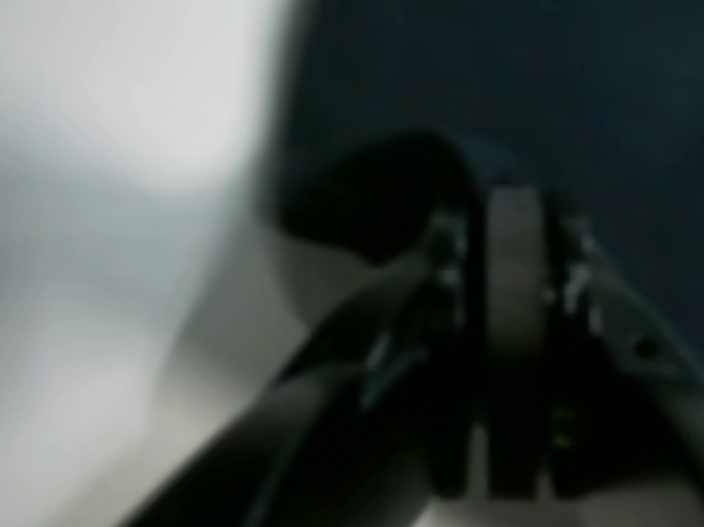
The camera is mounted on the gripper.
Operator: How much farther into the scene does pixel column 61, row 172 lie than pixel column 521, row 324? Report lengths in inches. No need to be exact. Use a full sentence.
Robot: The front-to-back separation from pixel column 521, row 324 back to pixel column 61, row 172 is 4 inches.
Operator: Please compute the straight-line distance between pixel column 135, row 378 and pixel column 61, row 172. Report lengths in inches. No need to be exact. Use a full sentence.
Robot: In the real scene, pixel column 135, row 378 and pixel column 61, row 172 are separated by 2 inches, point to point.
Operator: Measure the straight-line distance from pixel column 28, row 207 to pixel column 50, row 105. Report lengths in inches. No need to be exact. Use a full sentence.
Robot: A straight line from pixel column 28, row 207 to pixel column 50, row 105 would be 1 inch long.
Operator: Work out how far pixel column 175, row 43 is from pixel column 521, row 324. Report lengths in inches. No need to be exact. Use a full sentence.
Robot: The direct distance between pixel column 175, row 43 and pixel column 521, row 324 works out to 6 inches.
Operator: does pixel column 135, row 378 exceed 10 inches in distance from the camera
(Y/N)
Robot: N
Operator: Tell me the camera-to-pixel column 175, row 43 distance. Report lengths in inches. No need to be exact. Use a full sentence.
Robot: Seen from the camera, pixel column 175, row 43 lies at a depth of 9 inches.
